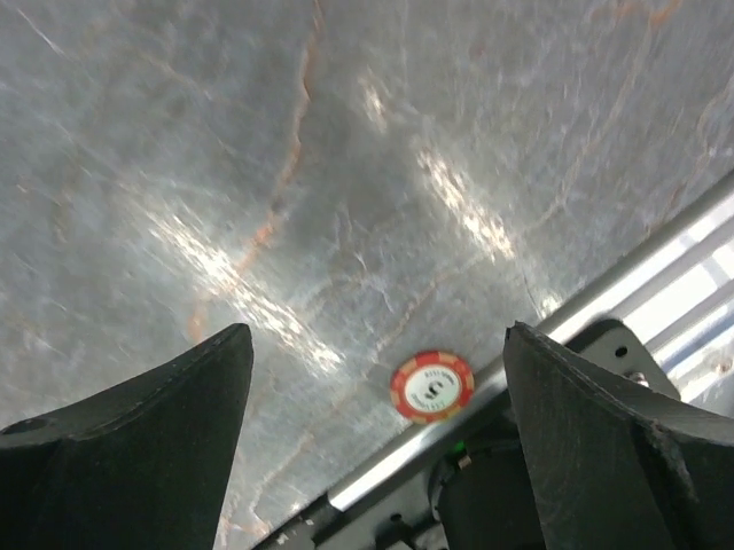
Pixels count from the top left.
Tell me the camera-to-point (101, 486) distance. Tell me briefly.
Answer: 7.0 cm, roughly.
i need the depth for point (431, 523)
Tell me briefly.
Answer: 26.4 cm.
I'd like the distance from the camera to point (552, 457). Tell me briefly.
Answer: I'd estimate 10.7 cm.
